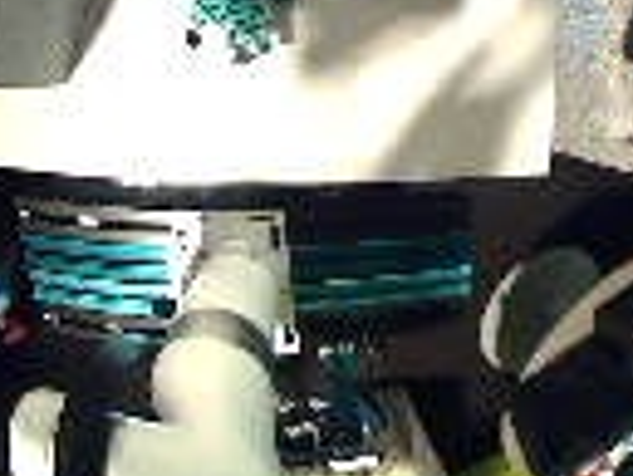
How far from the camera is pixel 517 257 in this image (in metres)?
1.347

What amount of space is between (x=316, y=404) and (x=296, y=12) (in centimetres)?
68.3

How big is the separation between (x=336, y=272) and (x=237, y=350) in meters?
0.198

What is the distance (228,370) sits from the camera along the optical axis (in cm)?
28.7

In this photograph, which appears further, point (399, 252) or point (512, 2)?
point (399, 252)

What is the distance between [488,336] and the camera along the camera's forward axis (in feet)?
4.735

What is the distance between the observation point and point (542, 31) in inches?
12.92

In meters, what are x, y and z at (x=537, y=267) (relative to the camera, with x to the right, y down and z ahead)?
(0.854, 0.167, 1.339)

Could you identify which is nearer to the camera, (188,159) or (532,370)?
(188,159)

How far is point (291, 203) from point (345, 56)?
0.182m

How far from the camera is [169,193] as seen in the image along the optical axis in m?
0.462

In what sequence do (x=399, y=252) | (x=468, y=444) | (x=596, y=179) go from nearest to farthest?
(x=399, y=252) → (x=596, y=179) → (x=468, y=444)

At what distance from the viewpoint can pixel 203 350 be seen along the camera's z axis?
29.4 centimetres

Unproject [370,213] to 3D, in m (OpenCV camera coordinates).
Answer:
(0.064, -0.029, 0.456)

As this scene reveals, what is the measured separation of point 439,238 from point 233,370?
30.1 centimetres

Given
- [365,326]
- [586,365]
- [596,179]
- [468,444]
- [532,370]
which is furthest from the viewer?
[468,444]

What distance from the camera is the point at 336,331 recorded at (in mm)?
514

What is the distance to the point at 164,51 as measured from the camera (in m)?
0.342

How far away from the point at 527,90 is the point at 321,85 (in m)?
0.243

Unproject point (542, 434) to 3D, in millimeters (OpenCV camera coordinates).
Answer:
(457, 504, 750)

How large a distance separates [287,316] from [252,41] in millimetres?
321

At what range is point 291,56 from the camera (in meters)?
0.344

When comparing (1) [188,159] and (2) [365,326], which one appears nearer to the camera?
(1) [188,159]
